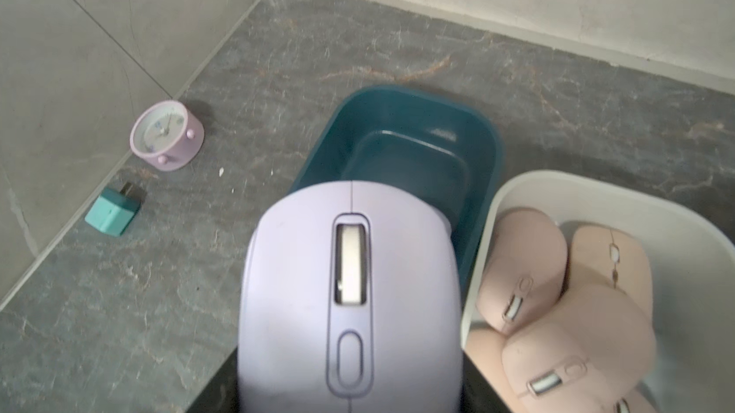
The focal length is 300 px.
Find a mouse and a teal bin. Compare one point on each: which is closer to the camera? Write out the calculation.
Mouse: at (582, 355), depth ≈ 19.5 cm
Teal bin: at (400, 137), depth ≈ 34.1 cm
Depths: 19.5 < 34.1
Closer: mouse
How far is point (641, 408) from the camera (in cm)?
20.4
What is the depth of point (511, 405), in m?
0.215
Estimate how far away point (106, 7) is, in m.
0.390
